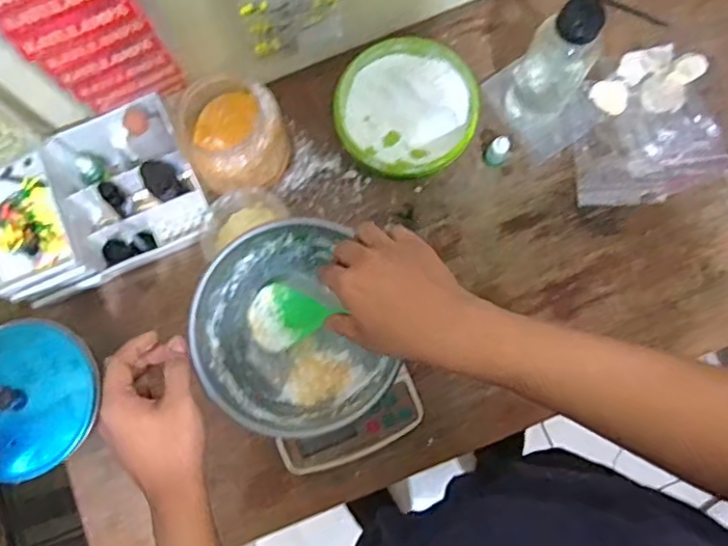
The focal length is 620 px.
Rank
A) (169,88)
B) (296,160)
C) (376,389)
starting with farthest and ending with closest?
(296,160) → (169,88) → (376,389)

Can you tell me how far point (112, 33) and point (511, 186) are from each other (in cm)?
45.7

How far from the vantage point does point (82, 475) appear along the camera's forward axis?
0.677 meters

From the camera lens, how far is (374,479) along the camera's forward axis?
2.239ft

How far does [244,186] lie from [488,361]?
0.391 meters

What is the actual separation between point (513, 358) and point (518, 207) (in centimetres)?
35.4

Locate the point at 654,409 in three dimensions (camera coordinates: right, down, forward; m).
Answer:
(0.177, 0.084, 0.386)

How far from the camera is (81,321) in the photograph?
2.261ft

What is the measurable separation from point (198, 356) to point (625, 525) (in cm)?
36.4

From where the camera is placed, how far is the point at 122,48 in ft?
1.744

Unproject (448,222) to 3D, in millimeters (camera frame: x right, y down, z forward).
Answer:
(98, -59, 727)

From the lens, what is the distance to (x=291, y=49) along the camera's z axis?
656mm

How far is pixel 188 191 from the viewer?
711 millimetres

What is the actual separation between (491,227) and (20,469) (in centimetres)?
55.2

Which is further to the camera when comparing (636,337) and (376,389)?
(636,337)

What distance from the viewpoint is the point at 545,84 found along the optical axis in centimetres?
68.3

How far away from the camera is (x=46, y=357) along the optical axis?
0.612 meters

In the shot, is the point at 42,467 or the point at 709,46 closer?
the point at 42,467

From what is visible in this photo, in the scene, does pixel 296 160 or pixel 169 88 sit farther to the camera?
pixel 296 160

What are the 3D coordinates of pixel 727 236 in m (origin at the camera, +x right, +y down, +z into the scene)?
(0.412, -0.042, 0.721)

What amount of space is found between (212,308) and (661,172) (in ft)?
1.731

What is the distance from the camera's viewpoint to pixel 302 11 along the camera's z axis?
0.596 m

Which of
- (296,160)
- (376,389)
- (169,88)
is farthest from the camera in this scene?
(296,160)
